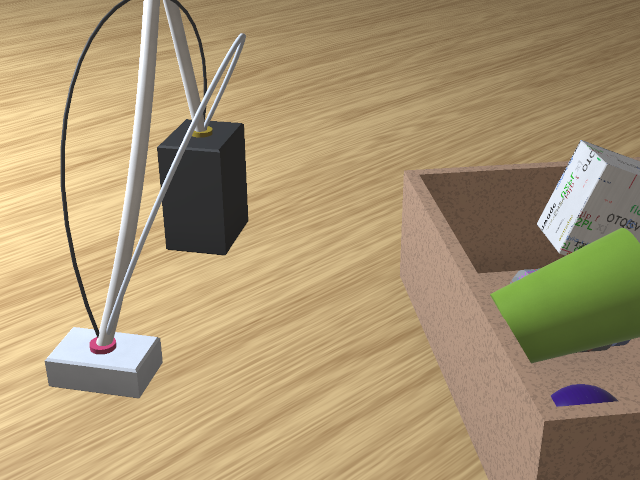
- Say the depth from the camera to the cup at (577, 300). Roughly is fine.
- ~65 cm
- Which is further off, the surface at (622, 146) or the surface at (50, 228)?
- The surface at (622, 146)
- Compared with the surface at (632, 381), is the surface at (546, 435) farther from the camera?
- No
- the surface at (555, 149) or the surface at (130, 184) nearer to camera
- The surface at (130, 184)
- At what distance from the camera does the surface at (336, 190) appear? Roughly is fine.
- ~116 cm
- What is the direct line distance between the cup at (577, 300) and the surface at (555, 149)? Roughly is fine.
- ~67 cm
